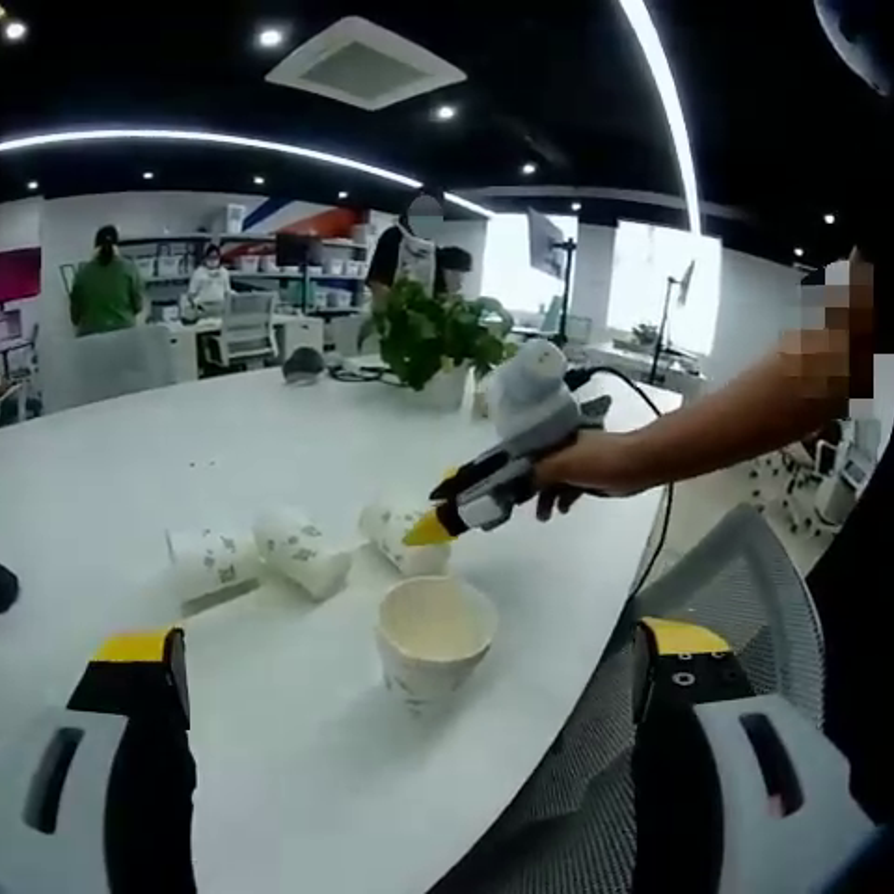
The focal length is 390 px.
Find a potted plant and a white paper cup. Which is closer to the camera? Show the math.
Potted plant: pixel (433, 339), depth ≈ 82.7 cm
White paper cup: pixel (438, 624), depth ≈ 23.5 cm
Comparison: 23.5 < 82.7
Answer: white paper cup
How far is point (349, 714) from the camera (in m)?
0.239
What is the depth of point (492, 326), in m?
0.862
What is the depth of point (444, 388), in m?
0.936
